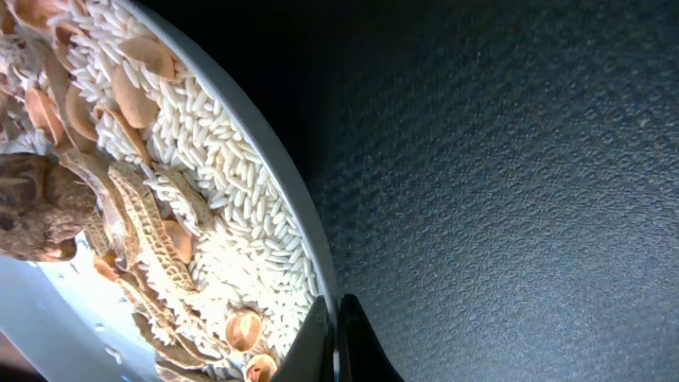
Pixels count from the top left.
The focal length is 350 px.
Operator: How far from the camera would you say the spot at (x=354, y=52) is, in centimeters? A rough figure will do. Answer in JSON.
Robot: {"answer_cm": 10}
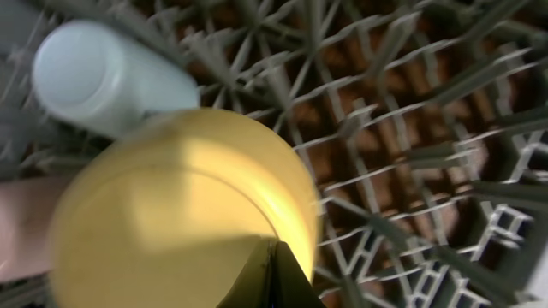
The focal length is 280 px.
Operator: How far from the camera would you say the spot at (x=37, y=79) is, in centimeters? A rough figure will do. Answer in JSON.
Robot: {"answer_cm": 15}
